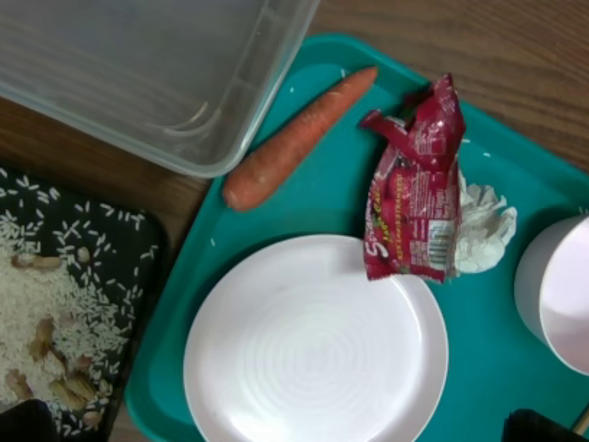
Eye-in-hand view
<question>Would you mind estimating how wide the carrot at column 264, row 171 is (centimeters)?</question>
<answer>2.2 cm</answer>
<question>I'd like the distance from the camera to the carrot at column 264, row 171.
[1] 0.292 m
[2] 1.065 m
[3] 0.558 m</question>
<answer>1</answer>
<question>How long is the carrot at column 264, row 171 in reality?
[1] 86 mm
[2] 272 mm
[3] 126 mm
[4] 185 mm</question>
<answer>3</answer>
